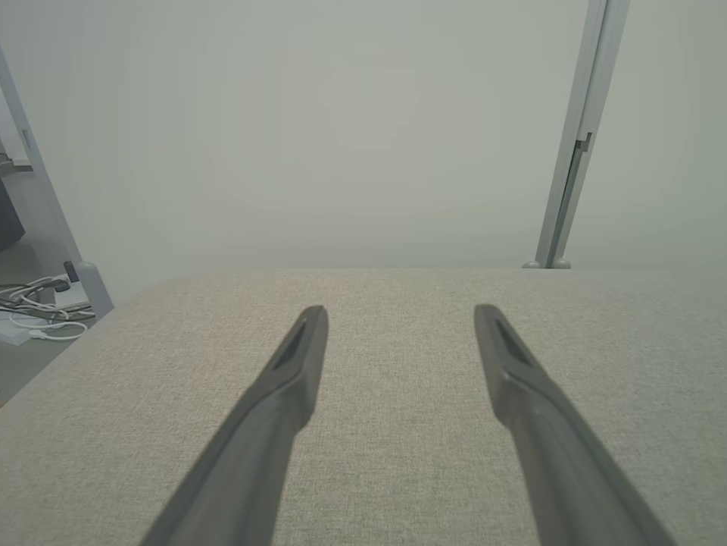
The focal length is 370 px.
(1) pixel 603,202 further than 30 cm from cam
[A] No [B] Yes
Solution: [B] Yes
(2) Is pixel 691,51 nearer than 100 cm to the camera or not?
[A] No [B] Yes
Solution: [B] Yes
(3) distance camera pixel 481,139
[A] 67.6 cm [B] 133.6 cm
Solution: [A] 67.6 cm
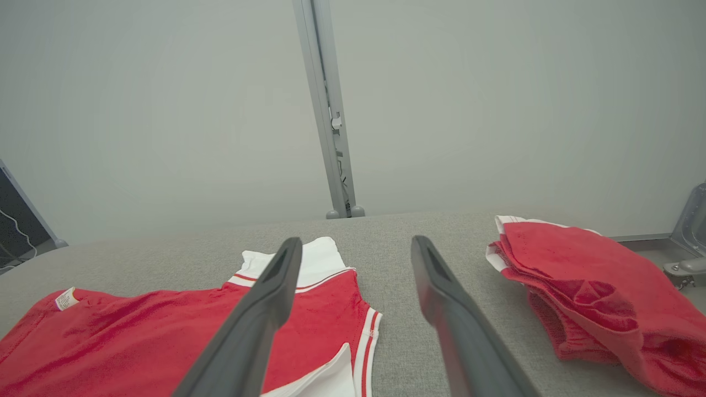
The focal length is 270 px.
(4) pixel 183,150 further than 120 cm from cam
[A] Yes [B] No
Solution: [B] No
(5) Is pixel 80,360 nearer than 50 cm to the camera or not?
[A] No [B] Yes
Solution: [B] Yes
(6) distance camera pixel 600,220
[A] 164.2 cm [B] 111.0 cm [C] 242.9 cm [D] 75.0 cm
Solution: [D] 75.0 cm
